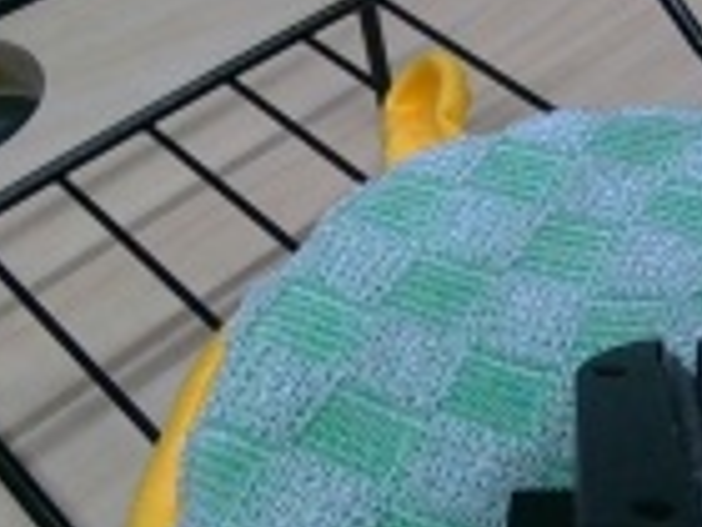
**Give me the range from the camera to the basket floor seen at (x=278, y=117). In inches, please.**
9.9 inches

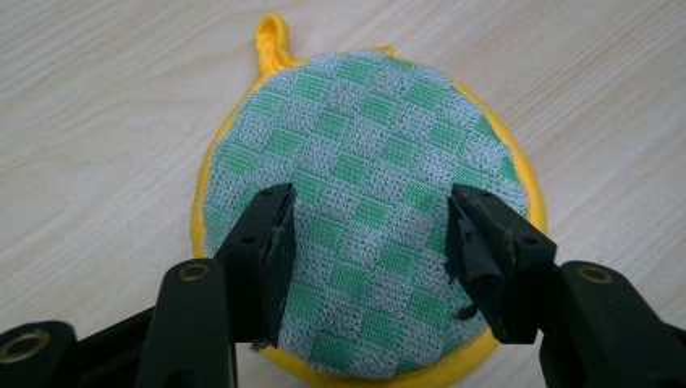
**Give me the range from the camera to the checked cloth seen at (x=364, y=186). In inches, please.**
4.4 inches

